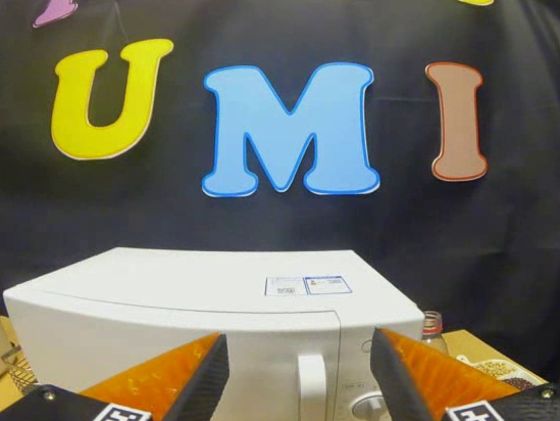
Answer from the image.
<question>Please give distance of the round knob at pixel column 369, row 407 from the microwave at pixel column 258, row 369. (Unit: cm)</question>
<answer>11.0 centimeters</answer>
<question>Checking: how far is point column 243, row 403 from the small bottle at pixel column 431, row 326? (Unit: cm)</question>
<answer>18.9 centimeters</answer>
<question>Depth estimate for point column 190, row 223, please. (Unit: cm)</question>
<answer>60.8 centimeters</answer>
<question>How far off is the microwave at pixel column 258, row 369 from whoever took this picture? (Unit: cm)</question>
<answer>23.0 centimeters</answer>
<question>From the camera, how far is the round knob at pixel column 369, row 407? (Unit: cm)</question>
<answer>23.7 centimeters</answer>
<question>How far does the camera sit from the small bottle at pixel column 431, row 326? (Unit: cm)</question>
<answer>27.6 centimeters</answer>
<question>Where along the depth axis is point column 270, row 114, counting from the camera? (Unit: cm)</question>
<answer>59.0 centimeters</answer>
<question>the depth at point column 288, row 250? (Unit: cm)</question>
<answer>60.8 centimeters</answer>
